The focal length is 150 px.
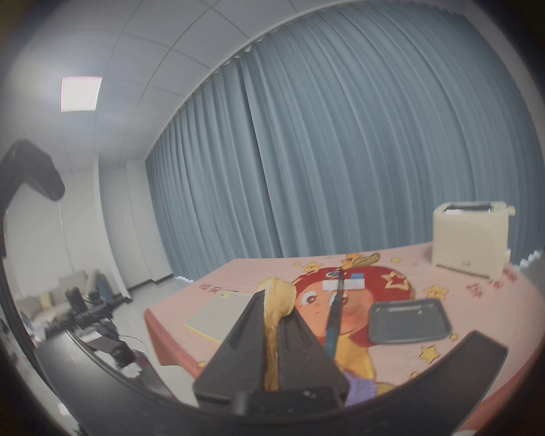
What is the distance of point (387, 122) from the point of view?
704mm

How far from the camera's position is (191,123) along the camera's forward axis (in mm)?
1645

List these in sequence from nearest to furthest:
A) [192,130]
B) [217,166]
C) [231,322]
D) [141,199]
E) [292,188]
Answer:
[231,322], [292,188], [217,166], [192,130], [141,199]

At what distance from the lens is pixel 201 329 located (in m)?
0.308

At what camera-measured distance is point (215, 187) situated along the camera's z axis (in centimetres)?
155.7

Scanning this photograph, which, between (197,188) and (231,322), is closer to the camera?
(231,322)

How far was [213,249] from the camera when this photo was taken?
72.39 inches

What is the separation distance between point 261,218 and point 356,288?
1058 mm

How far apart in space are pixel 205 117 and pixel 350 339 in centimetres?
215.3

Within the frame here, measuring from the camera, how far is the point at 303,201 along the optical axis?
1.127 metres

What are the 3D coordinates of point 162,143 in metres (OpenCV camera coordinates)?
(-2.026, -1.382, 2.152)

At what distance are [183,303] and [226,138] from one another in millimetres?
1476

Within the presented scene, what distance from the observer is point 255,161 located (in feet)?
4.034

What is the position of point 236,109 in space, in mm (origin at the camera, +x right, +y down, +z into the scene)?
(-361, -1089, 1248)

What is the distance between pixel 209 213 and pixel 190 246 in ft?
2.793

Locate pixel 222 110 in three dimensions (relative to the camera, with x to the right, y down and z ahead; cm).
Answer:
(-54.0, -117.1, 133.8)

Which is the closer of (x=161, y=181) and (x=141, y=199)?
(x=161, y=181)

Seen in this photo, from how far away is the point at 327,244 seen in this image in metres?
1.097

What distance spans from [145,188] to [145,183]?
0.118 m

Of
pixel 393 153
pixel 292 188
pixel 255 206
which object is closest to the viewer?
pixel 393 153

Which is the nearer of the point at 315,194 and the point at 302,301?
the point at 302,301

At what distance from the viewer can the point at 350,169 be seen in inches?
35.51

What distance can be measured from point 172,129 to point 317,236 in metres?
2.694
